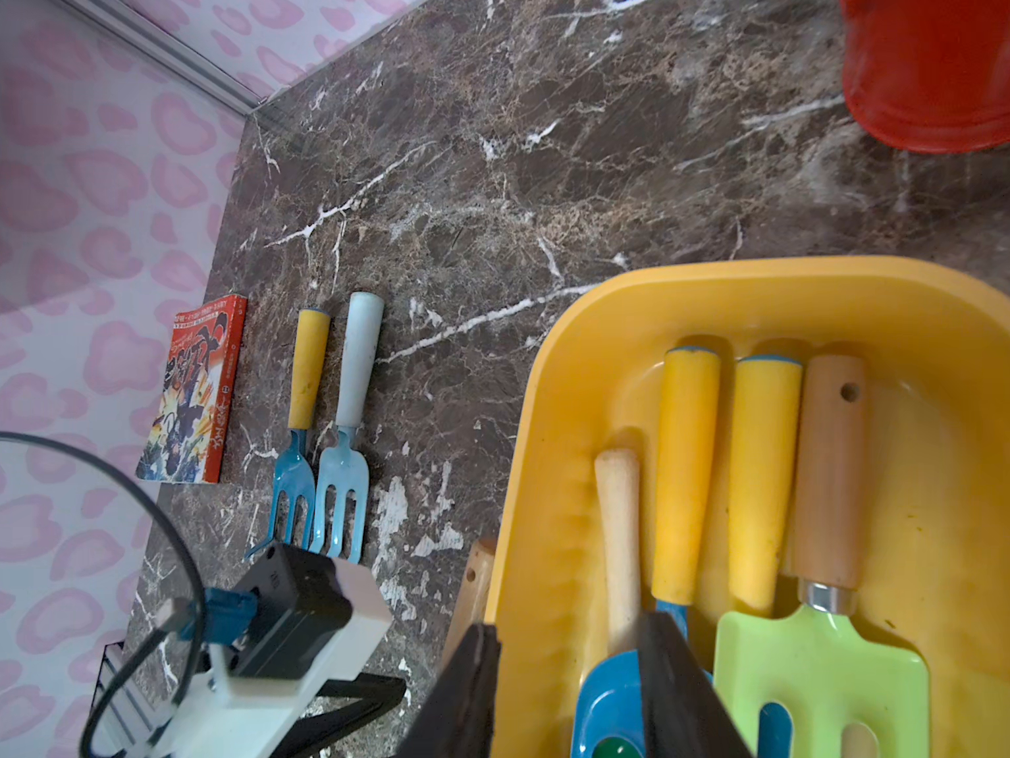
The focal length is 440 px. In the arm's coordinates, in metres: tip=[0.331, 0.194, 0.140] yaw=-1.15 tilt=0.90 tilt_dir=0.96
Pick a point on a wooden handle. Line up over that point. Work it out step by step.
Wooden handle: at (830, 446)
Going straight down, the gripper lands at: (717, 593)
Error right in the picture: about 0.050 m
Error up in the picture: about 0.052 m
Picture right, in the arm's axes = (cos(yaw), sin(yaw)) = (cos(-1.15), sin(-1.15)) = (0.408, -0.913)
Picture up, in the arm's axes = (-sin(yaw), cos(yaw)) = (0.913, 0.408)
Move = error right * picture right + error up * picture up = 0.050 * (0.408, -0.913) + 0.052 * (0.913, 0.408) = (0.068, -0.024) m
Target = tip + move = (0.331, 0.194) + (0.068, -0.024) = (0.399, 0.170) m
Distance to move = sqrt(0.068^2 + (-0.024)^2) = 0.072 m
Lined up before the move (within 0.02 m)? 0.072 >= 0.02, so no
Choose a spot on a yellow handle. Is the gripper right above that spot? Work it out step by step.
Yellow handle: at (312, 322)
Going straight down, the gripper lands at: (717, 593)
Error right in the picture: about -0.330 m
Error up in the picture: about 0.187 m
Picture right, in the arm's axes = (cos(yaw), sin(yaw)) = (cos(-1.15), sin(-1.15)) = (0.408, -0.913)
Picture up, in the arm's axes = (-sin(yaw), cos(yaw)) = (0.913, 0.408)
Move = error right * picture right + error up * picture up = -0.330 * (0.408, -0.913) + 0.187 * (0.913, 0.408) = (0.036, 0.378) m
Target = tip + move = (0.331, 0.194) + (0.036, 0.378) = (0.367, 0.572) m
Distance to move = sqrt(0.036^2 + 0.378^2) = 0.380 m
Lined up (within 0.02 m)? 0.380 >= 0.02, so no
